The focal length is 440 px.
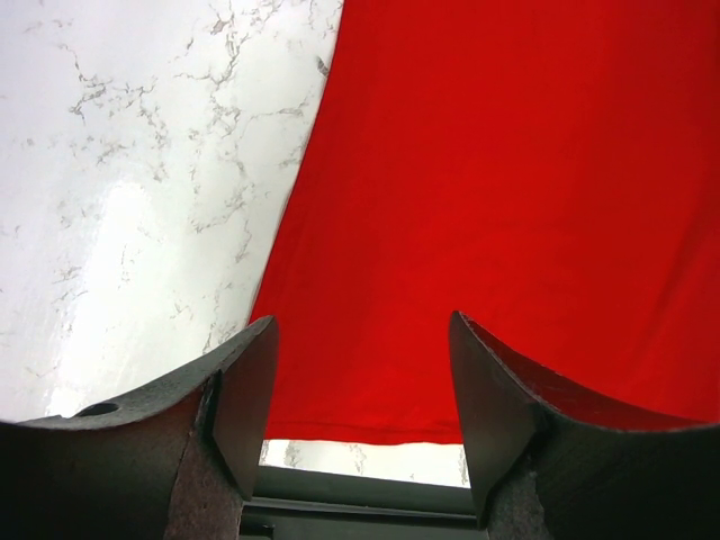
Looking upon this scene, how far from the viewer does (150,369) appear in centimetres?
28.3

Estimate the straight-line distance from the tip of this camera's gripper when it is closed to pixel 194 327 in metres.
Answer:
0.181

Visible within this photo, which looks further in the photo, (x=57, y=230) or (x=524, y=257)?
(x=524, y=257)

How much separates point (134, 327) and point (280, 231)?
11.2cm

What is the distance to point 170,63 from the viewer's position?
0.877 feet

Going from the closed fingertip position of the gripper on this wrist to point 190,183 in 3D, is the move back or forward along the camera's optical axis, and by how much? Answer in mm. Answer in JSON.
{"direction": "forward", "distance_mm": 130}

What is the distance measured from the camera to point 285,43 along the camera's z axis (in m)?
0.291

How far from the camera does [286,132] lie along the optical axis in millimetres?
298

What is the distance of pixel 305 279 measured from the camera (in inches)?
12.38

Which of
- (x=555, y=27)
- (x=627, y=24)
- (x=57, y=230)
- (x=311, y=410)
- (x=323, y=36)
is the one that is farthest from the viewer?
(x=627, y=24)

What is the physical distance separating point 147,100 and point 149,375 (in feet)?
0.564

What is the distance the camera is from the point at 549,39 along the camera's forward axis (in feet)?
1.201

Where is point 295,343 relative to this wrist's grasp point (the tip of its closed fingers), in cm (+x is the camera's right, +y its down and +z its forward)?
(-4.9, 3.3, 16.8)

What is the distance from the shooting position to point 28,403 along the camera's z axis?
260 millimetres

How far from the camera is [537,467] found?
7.3cm

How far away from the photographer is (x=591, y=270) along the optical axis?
16.22 inches

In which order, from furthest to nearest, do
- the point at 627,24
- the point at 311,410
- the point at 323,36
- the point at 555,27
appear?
the point at 627,24
the point at 555,27
the point at 311,410
the point at 323,36

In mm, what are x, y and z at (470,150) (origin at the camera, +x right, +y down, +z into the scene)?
(84, -97, 352)

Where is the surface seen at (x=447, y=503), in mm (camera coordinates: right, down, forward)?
(72, 205, 387)

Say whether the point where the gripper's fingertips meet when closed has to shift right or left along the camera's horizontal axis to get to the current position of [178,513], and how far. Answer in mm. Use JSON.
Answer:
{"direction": "left", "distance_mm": 30}

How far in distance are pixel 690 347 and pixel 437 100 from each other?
392 mm

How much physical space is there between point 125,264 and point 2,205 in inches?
2.73

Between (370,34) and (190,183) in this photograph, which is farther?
(370,34)

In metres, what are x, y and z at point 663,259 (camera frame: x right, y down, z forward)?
(0.302, -0.013, 0.444)

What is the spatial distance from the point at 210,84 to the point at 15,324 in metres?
0.184

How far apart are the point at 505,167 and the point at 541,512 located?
0.331m

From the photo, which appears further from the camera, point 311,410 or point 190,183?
point 311,410
